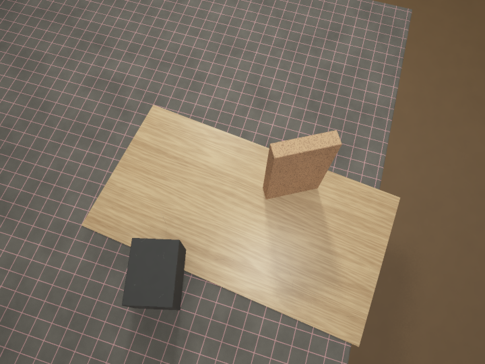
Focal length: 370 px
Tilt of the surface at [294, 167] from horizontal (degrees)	90
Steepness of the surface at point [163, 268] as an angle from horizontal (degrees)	0
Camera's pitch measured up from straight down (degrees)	22
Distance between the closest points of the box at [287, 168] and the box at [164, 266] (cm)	16
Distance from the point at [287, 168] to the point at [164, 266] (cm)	23
